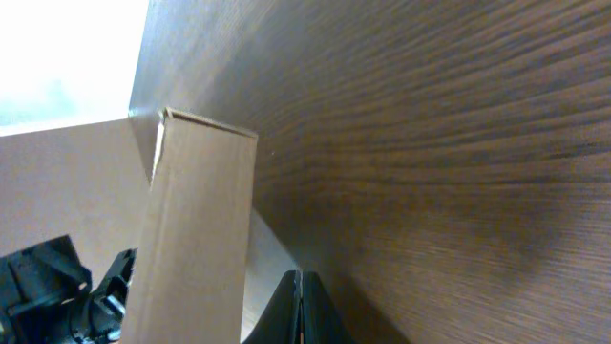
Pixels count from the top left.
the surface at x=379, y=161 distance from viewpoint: 5.4 in.
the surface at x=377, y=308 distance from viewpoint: 6.4 in.
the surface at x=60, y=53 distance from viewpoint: 19.8 in.
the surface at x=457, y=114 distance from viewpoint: 4.0 in.
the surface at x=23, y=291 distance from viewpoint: 12.3 in.
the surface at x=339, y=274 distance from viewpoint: 7.3 in.
